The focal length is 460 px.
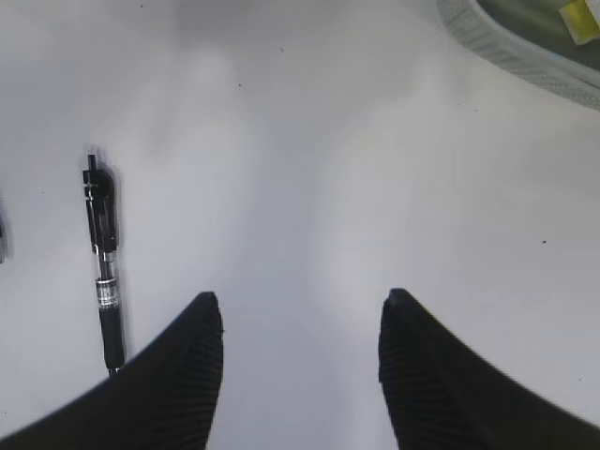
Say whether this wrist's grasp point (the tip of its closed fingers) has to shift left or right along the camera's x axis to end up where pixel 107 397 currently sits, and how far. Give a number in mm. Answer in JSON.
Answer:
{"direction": "left", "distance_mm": 29}

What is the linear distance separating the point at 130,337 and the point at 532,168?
259mm

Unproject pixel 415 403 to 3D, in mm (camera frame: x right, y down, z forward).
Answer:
(22, 38, 91)

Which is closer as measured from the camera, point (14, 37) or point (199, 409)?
point (199, 409)

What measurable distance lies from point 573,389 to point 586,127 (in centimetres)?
15.4

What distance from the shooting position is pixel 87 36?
0.262 meters

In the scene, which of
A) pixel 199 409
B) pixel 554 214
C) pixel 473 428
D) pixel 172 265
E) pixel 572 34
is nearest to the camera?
pixel 473 428

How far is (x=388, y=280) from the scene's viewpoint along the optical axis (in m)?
0.273

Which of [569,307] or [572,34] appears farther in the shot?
[569,307]

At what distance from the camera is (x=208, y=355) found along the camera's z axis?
4.01 inches

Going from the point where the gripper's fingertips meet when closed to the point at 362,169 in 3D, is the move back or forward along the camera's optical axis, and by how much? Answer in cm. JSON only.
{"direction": "forward", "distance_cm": 14.2}

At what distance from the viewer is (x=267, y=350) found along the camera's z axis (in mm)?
287

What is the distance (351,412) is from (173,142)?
19.8 cm

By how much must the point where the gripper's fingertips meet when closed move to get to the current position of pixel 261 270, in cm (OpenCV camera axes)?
(-2.4, 1.3, 15.7)

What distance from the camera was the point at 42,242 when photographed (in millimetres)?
286

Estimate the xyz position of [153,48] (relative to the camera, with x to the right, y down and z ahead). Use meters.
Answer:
(-0.084, -0.090, 0.260)

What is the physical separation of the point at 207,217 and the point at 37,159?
0.107 m

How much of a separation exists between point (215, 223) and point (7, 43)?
15.7cm

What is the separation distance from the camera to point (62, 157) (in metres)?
0.276

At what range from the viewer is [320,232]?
0.889ft

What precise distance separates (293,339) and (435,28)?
0.196m

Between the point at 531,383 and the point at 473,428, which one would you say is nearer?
the point at 473,428

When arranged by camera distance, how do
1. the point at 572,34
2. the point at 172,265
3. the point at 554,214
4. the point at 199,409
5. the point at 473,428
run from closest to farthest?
the point at 473,428 → the point at 199,409 → the point at 572,34 → the point at 554,214 → the point at 172,265

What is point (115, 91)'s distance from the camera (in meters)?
0.266

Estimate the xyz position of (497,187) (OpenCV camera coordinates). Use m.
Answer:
(0.109, -0.011, 0.259)

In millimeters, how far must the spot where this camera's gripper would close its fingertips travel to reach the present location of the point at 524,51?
123

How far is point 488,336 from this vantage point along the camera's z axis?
27.4cm
